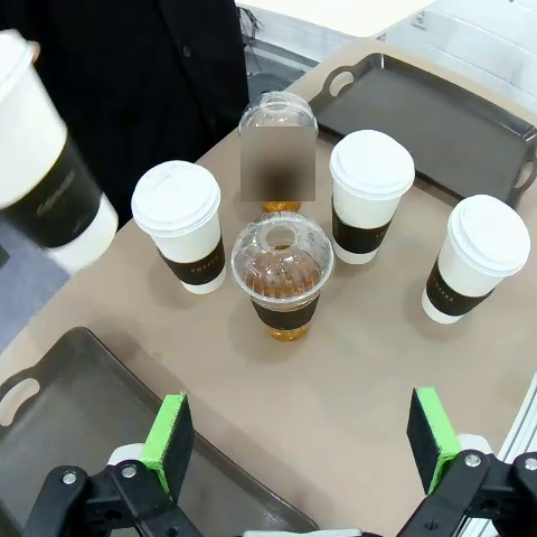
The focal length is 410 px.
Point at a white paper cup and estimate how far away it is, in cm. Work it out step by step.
Pixel: (371, 167)
Edges: (333, 198), (402, 195)
Span in the image = √((402 − 333)² + (198 − 195)²) = 69 px
True span ≈ 7.3 cm
Depth = focal length × true span / span in the image = 410 × 7.3 / 69 = 43.4 cm
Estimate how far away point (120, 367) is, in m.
0.447
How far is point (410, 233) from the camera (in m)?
0.553
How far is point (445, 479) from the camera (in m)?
0.085
